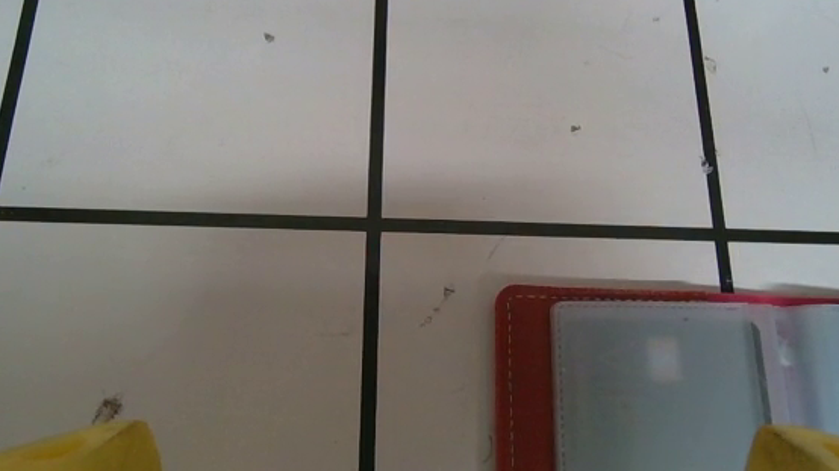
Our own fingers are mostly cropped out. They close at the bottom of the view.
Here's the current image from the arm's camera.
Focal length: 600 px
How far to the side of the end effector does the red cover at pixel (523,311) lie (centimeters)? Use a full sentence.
Measured sideways from the fingers, the position of the red cover at pixel (523,311) is 1.9 centimeters to the right.
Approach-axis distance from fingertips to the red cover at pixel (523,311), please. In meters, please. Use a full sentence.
The along-axis distance from the fingertips to the red cover at pixel (523,311) works out to 0.064 meters.
